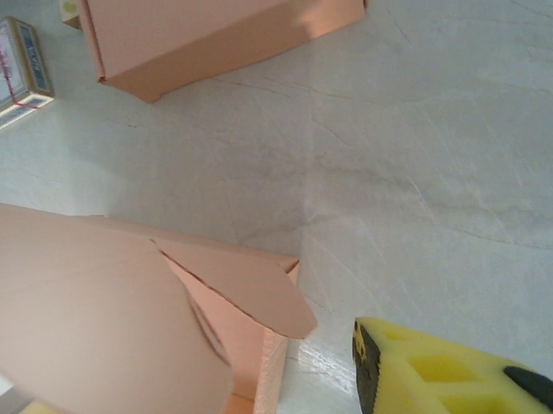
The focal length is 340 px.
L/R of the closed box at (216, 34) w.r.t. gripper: left
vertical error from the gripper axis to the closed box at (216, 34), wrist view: 7.6 centimeters up
